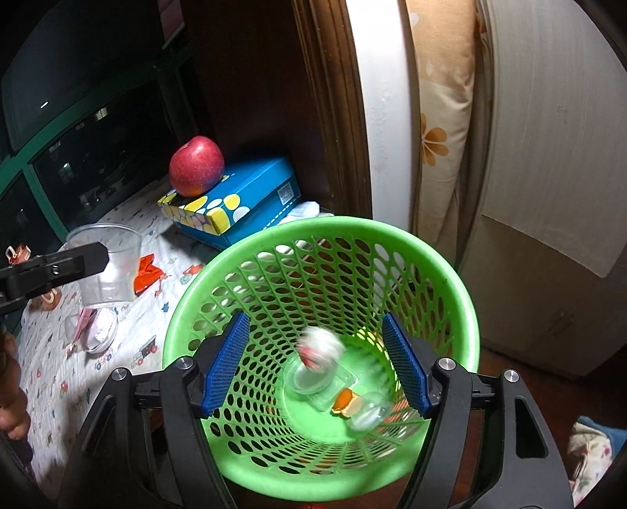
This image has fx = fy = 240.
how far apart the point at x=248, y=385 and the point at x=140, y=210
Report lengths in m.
about 0.659 m
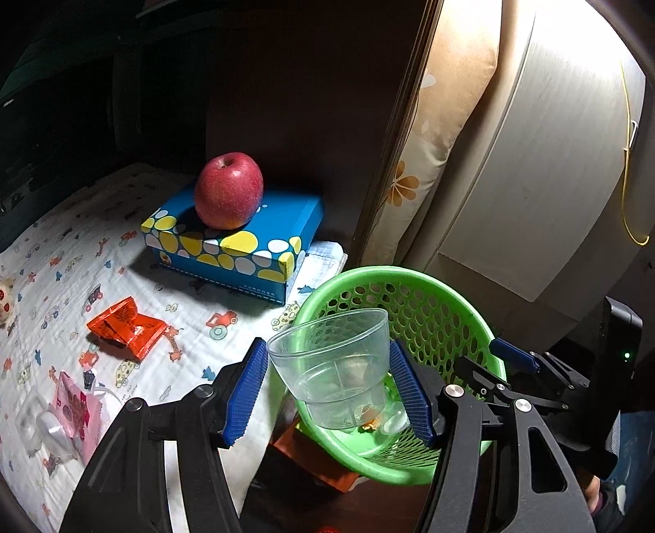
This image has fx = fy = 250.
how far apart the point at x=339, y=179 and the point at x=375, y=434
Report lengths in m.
about 0.431 m
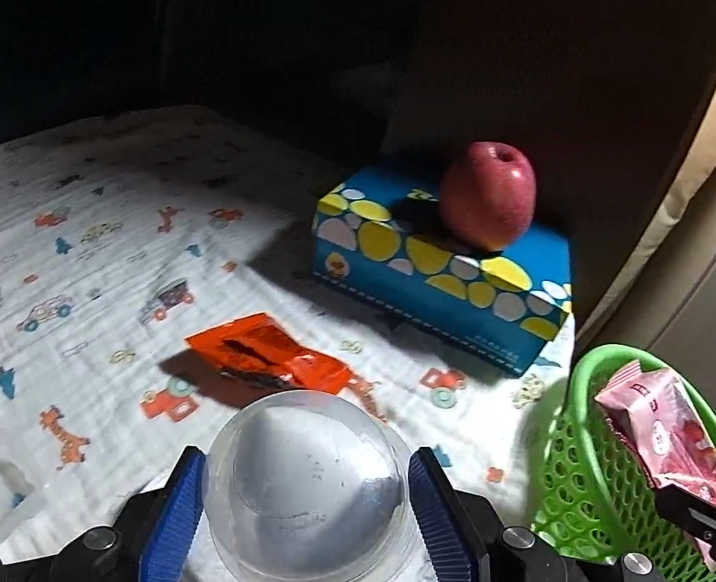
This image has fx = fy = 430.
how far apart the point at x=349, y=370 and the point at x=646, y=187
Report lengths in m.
about 0.354 m
